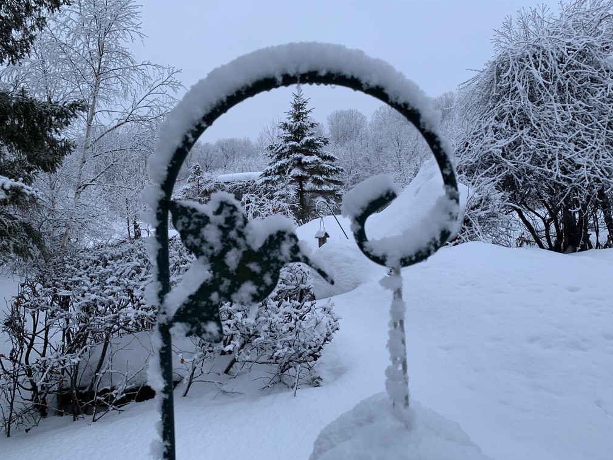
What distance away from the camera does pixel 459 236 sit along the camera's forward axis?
21.1ft

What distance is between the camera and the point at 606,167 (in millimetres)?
5215

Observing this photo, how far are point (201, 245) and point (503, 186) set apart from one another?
699 cm

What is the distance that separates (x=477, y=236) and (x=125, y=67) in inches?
293

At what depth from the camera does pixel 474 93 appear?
22.0 feet

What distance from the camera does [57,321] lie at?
327 cm

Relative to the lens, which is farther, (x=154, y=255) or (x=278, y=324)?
(x=278, y=324)

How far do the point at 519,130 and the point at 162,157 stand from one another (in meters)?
6.48

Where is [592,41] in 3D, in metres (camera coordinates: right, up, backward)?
(4.67, 3.08, -5.47)

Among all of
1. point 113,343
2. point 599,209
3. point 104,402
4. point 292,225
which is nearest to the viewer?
point 292,225

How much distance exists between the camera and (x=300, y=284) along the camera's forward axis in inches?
144

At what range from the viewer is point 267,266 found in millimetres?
577

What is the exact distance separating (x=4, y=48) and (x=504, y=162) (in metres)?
7.61

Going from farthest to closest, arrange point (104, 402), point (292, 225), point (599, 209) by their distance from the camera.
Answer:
point (599, 209)
point (104, 402)
point (292, 225)

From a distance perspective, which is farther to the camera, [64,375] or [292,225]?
[64,375]

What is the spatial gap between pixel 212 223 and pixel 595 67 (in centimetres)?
768

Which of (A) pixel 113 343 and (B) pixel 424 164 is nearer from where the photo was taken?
(A) pixel 113 343

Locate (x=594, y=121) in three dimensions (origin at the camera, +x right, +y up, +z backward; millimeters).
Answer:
(4500, 1703, -5225)

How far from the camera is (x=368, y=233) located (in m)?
5.70

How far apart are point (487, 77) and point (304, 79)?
725 centimetres

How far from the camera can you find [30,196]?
3706mm

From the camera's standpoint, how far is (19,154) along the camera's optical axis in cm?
489

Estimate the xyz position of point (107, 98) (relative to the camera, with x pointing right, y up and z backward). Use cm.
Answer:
(-390, 259, -654)
